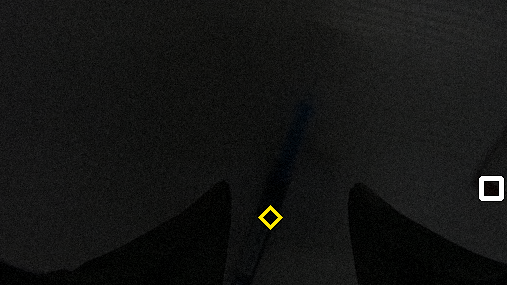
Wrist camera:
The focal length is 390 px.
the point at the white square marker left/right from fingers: 9 cm to the right
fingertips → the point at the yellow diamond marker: 2 cm
